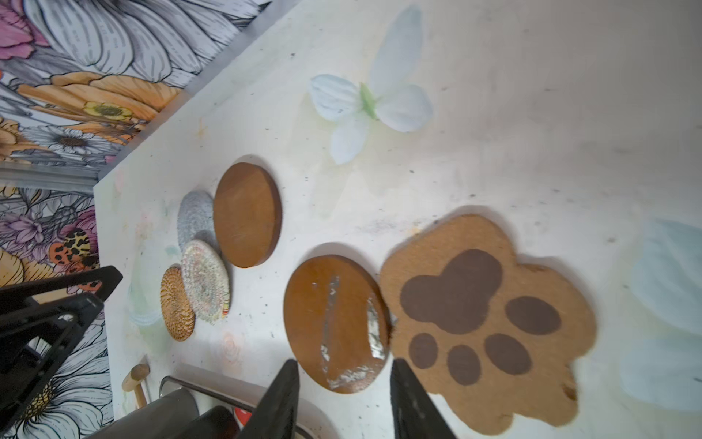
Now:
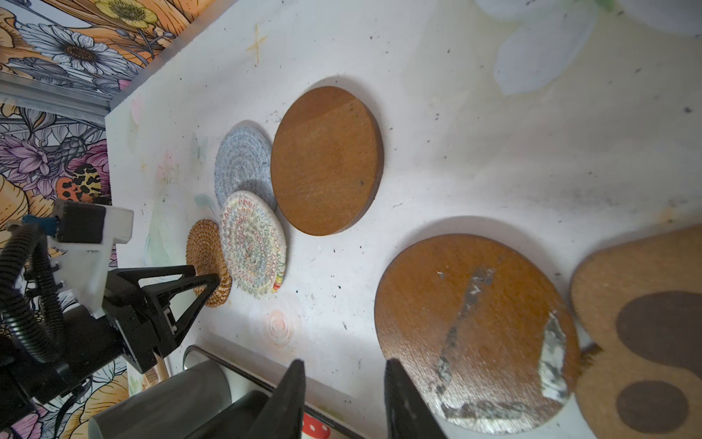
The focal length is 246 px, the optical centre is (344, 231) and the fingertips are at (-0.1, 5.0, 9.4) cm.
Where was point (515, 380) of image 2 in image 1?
[359, 349]
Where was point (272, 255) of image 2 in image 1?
[219, 287]
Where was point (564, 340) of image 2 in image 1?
[377, 316]
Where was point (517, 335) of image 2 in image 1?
[356, 318]
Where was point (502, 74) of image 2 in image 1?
[334, 152]
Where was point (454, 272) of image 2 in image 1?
[321, 281]
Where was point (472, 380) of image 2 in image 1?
[340, 356]
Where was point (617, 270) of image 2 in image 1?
[395, 267]
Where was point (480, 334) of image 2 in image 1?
[339, 321]
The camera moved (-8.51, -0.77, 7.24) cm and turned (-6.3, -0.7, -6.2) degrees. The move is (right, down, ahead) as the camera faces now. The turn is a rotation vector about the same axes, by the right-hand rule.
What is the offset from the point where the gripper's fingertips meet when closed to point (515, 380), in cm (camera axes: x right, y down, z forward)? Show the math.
Match in image 1: (359, 349)
Lens distortion: small
Corrected for the turn = (359, 349) rotated by (6.3, 0.7, 6.2) degrees = (350, 318)
Shift in x = 350 − 515 = -165 px
Pixels from centre = 350 − 344 = 6 px
Depth = (focal length × move right − pixels from centre × move ahead) / shift = (246 × (-8.51) − 6 × 7.24) / (-165) = (-2093.46 − 43.44) / (-165) = -2136.9 / (-165) = 13.0 cm
Right of the camera ≈ 9.1 cm
Down from the camera ≈ 7.4 cm
Offset = (right, down, depth) − fingertips = (9.1, 7.4, 13.0) − (-0.1, 5.0, 9.4) = (9.2, 2.4, 3.6) cm
Between the fingers? no
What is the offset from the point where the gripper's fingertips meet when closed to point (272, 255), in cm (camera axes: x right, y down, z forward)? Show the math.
Match in image 1: (219, 287)
Lens distortion: small
Corrected for the turn = (219, 287) rotated by (6.3, 0.7, 6.2) degrees = (221, 246)
Shift in x = 221 − 272 = -51 px
Pixels from centre = 221 − 344 = -123 px
Depth = (focal length × move right − pixels from centre × move ahead) / shift = (246 × (-8.51) − (-123) × 7.24) / (-51) = (-2093.46 − (-890.52)) / (-51) = -1202.94 / (-51) = 23.6 cm
Right of the camera ≈ -6.8 cm
Down from the camera ≈ 2.1 cm
Offset = (right, down, depth) − fingertips = (-6.8, 2.1, 23.6) − (-0.1, 5.0, 9.4) = (-6.7, -2.9, 14.2) cm
Between the fingers? no
